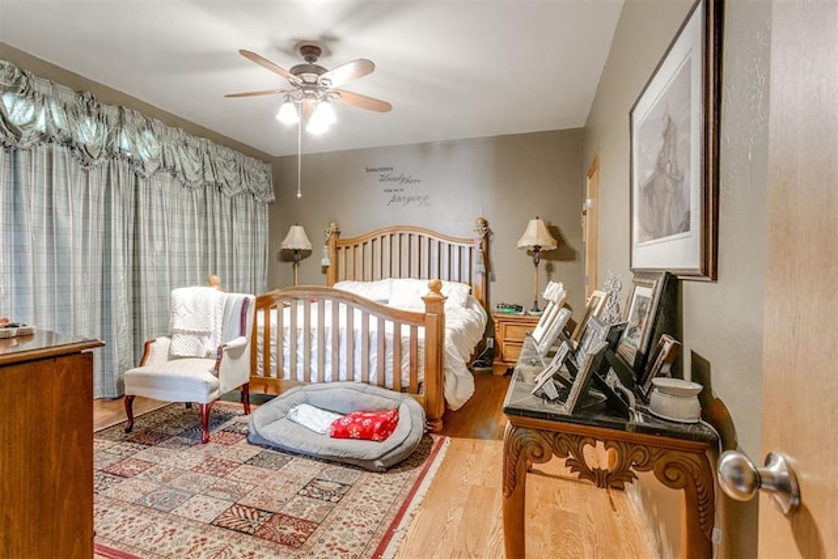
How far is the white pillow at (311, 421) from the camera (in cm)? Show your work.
Edge pixels: (286, 417), (342, 415)
True span: about 35.3 cm
Span in the image = sqrt((342 - 286)^2 + (417 - 415)^2) = 56 px
Focal length: about 400 px
Depth = focal length * true span / span in the image = 400 * 35.3 / 56 = 252.1 cm
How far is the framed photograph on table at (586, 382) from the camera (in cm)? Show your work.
Edge pixels: (603, 341), (569, 413)
True span: about 21.6 cm
Span in the image = sqrt((603 - 569)^2 + (413 - 341)^2) = 80 px
Depth = focal length * true span / span in the image = 400 * 21.6 / 80 = 108.0 cm
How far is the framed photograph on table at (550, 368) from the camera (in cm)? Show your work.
Edge pixels: (567, 341), (547, 398)
True span: about 18.9 cm
Span in the image = sqrt((567 - 547)^2 + (398 - 341)^2) = 60 px
Depth = focal length * true span / span in the image = 400 * 18.9 / 60 = 126.0 cm
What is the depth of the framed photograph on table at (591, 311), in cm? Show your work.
Edge pixels: (603, 290), (577, 342)
True span: about 29.6 cm
Span in the image = sqrt((603 - 577)^2 + (342 - 290)^2) = 58 px
Depth = focal length * true span / span in the image = 400 * 29.6 / 58 = 204.1 cm
